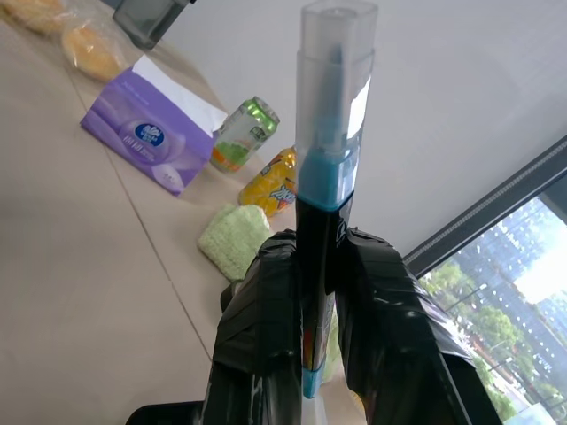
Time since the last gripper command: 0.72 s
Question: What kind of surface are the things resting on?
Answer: A plain beige tabletop

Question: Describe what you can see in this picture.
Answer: A black gripper holds a slim blue, black and clear object above a pale surface with a purple tissue pack, two drink cans, a green cloth and wrapped round baked goods, beside a window.

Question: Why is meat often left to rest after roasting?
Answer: So it keeps more of its juices

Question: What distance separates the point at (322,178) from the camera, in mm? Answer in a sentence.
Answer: It's 69mm away.

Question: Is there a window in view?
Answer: Yes, on the right.

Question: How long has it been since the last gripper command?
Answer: It has been 0.72 seconds since the last gripper command.

